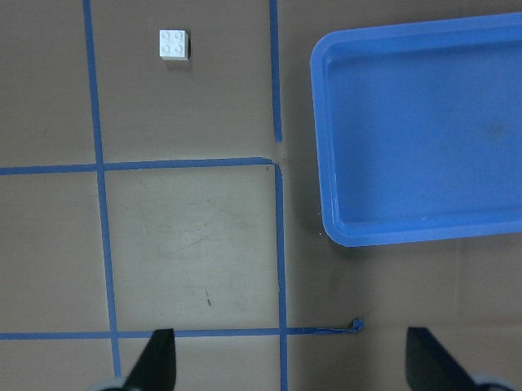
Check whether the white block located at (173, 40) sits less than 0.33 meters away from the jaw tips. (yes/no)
no

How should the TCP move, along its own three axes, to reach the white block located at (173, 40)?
0.127 meters left, 0.217 meters up and 0.338 meters forward

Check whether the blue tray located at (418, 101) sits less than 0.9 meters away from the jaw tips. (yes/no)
yes

